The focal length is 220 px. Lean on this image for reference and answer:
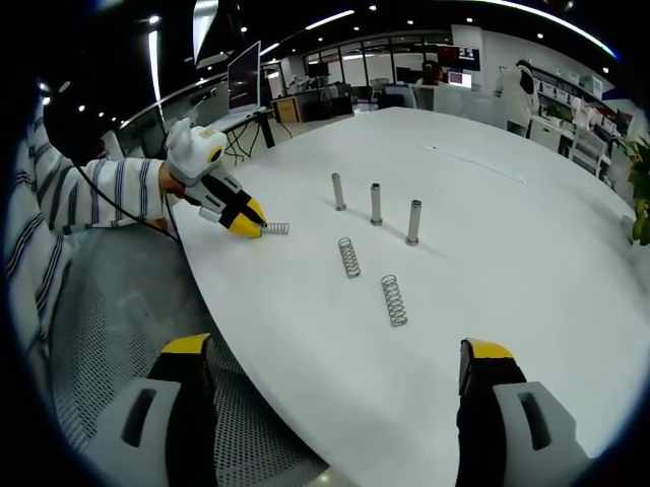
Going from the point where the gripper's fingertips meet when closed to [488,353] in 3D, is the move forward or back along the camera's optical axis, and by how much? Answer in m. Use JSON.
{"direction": "back", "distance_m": 0.054}

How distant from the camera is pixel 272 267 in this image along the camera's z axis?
26.5 centimetres

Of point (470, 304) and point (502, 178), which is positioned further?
point (502, 178)

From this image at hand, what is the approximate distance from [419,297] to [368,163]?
0.34m

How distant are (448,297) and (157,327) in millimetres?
321

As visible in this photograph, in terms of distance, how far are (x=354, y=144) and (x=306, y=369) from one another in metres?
0.56

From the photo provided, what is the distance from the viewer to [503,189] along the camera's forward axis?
317mm

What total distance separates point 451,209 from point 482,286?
143 mm

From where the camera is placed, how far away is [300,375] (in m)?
0.17

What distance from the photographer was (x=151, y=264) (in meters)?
0.24

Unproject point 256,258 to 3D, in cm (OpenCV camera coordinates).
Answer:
(-10.6, 1.4, 28.2)

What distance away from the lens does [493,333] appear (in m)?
0.15

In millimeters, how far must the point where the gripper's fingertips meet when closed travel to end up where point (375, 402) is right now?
71

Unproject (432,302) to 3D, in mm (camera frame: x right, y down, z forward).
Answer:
(99, 55, 195)

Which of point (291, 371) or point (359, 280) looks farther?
point (359, 280)

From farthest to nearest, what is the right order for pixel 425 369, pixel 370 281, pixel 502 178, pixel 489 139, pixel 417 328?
pixel 489 139 > pixel 502 178 > pixel 370 281 > pixel 417 328 > pixel 425 369

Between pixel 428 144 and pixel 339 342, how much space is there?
552mm

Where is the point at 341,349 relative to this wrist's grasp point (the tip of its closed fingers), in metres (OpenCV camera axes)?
(0.003, 0.030, 0.053)

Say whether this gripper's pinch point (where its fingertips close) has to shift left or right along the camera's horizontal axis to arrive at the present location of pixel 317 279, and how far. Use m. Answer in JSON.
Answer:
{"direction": "left", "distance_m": 0.022}

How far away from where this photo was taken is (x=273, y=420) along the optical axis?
15.3 centimetres

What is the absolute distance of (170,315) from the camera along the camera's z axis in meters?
0.21

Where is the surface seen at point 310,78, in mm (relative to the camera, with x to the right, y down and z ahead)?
(-564, -4119, 4006)

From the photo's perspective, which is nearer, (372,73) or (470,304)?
(470,304)

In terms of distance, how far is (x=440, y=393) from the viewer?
132mm

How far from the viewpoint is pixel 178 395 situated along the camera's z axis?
0.05m

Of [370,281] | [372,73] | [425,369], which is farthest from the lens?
[372,73]

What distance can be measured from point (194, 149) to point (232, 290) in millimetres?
185
